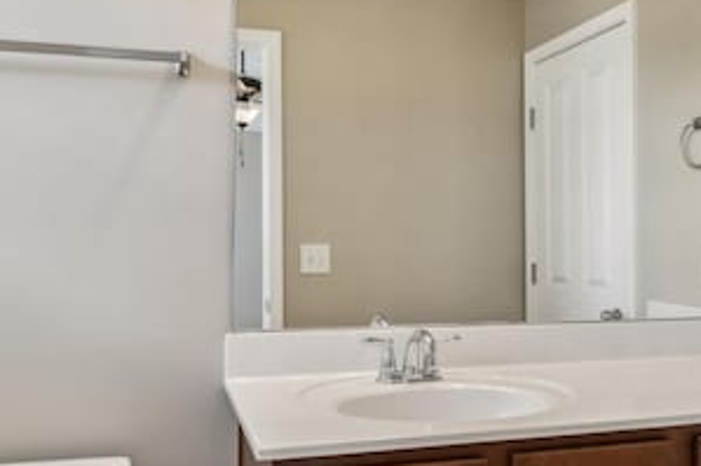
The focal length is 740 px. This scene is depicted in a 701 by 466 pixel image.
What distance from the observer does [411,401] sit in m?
1.63

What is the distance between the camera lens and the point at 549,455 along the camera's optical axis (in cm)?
130

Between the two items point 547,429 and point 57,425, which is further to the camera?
point 57,425

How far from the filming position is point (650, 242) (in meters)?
2.03

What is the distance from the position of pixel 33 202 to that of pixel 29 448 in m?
0.53

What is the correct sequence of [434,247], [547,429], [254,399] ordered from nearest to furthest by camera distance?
[547,429]
[254,399]
[434,247]

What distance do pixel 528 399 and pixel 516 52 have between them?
0.89 meters

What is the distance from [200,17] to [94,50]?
25 centimetres

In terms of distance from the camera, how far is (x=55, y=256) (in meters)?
1.63

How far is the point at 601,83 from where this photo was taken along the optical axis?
198cm

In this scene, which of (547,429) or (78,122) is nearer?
(547,429)

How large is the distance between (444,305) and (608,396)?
478mm

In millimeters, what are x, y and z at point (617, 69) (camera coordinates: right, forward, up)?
(729, 1990, 446)

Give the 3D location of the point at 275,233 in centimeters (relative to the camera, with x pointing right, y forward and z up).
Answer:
(-18, 175, 0)

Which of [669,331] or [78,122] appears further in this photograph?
[669,331]

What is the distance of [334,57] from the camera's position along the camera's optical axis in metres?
1.80

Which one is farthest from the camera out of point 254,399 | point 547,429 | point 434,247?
point 434,247

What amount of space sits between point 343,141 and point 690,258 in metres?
1.05

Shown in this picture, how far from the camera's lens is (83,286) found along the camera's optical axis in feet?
5.38

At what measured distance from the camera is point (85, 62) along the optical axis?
165 cm

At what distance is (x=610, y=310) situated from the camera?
77.7 inches

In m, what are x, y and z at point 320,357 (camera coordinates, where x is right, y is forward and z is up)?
(-0.07, 1.76, -0.30)

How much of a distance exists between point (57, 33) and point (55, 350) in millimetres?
689
